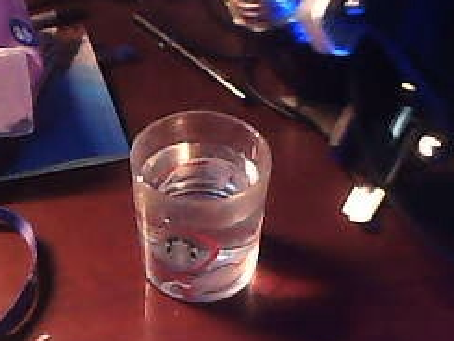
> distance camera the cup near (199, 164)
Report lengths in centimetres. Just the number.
48.7
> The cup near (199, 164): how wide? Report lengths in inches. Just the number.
2.8
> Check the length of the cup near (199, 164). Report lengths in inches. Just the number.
4.4
